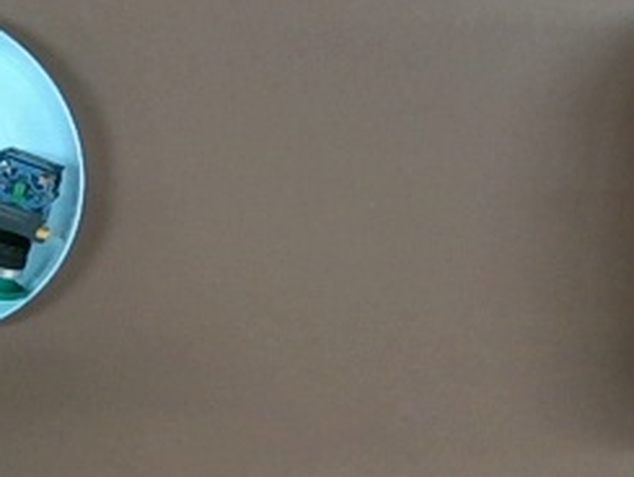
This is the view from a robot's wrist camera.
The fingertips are 40.9cm off the work surface.
